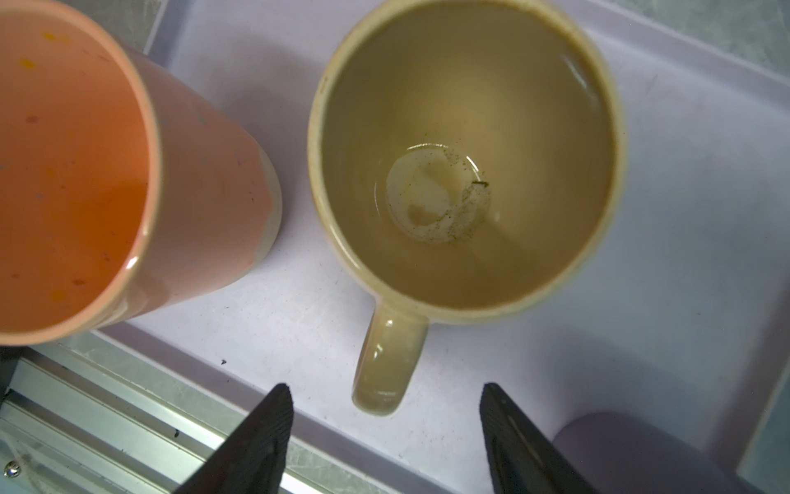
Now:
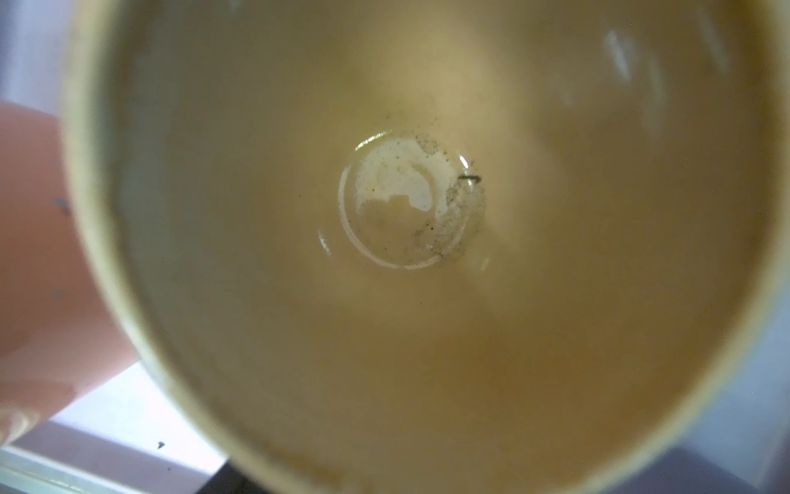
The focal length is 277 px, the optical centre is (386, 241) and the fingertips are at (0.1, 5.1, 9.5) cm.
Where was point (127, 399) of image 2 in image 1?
[202, 323]
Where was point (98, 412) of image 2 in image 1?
[180, 330]
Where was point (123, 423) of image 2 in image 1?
[197, 341]
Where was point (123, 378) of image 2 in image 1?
[203, 304]
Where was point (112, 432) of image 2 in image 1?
[188, 346]
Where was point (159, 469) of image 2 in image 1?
[220, 380]
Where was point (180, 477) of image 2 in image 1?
[236, 387]
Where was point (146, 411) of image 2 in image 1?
[217, 333]
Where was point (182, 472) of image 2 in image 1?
[237, 385]
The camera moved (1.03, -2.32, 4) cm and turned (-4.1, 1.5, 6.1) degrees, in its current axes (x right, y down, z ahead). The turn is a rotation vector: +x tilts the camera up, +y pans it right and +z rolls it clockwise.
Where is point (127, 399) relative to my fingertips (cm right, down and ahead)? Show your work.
Match in image 1: (202, 323)
Lens distortion: small
Without the rotation = (202, 323) rotated by (4.1, -1.5, -6.1) degrees = (204, 322)
Shift in x = 204 - 127 = 77 px
Pixels from centre = 204 - 386 = -182 px
Depth = (focal length * move right - pixels from centre * move ahead) / shift = (277 * 1.03 - (-182) * 4) / 77 = (285.31 - (-728)) / 77 = 1013.31 / 77 = 13.2 cm
Right of the camera ~ -12.4 cm
Down from the camera ~ 7.1 cm
From the fingertips = (right, down, depth) - fingertips = (-12.4, 7.1, 13.2) - (0.1, 5.1, 9.5) = (-12.5, 2.0, 3.7) cm
Between the fingers? no
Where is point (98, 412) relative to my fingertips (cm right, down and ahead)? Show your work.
Match in image 1: (180, 330)
Lens distortion: small
Without the rotation = (180, 330) rotated by (4.1, -1.5, -6.1) degrees = (183, 332)
Shift in x = 183 - 98 = 85 px
Pixels from centre = 183 - 386 = -203 px
Depth = (focal length * move right - pixels from centre * move ahead) / shift = (277 * 1.03 - (-203) * 4) / 85 = (285.31 - (-812)) / 85 = 1097.31 / 85 = 12.9 cm
Right of the camera ~ -13.4 cm
Down from the camera ~ 7.5 cm
From the fingertips = (right, down, depth) - fingertips = (-13.4, 7.5, 12.9) - (0.1, 5.1, 9.5) = (-13.5, 2.4, 3.4) cm
Between the fingers? no
